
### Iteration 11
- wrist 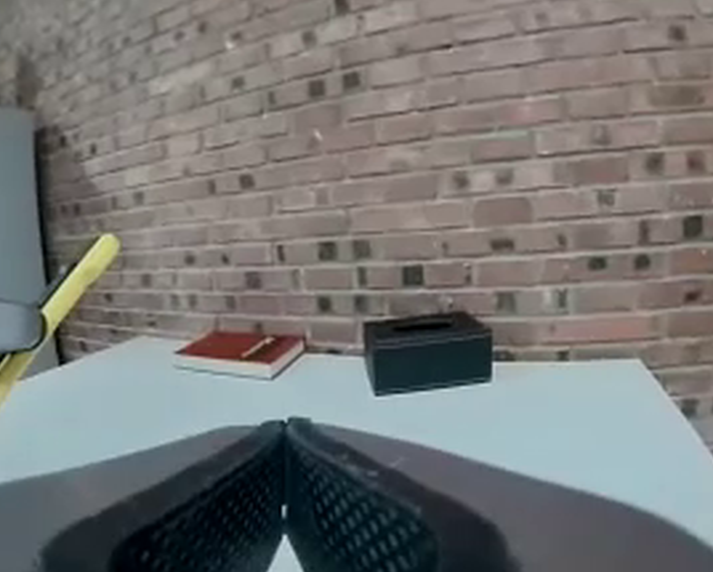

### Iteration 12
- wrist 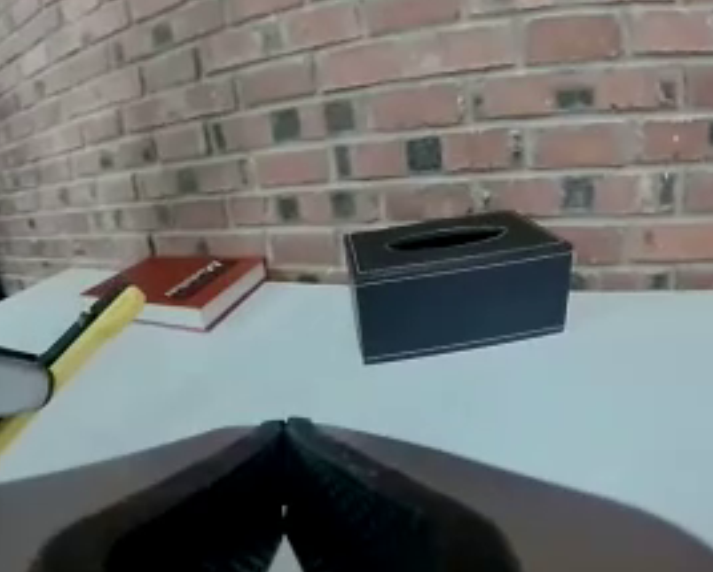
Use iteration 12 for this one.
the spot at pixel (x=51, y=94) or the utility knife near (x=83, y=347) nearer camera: utility knife near (x=83, y=347)
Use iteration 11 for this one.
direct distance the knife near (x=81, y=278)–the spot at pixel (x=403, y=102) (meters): 0.685
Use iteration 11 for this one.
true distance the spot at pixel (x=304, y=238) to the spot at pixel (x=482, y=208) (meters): 0.368
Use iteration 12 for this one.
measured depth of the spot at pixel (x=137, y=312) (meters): 0.203
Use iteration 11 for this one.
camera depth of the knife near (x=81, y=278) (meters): 0.205
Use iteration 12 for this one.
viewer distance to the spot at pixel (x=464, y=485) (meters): 0.084
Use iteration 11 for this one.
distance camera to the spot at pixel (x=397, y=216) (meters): 0.787
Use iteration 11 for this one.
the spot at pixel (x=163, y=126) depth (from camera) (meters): 0.894
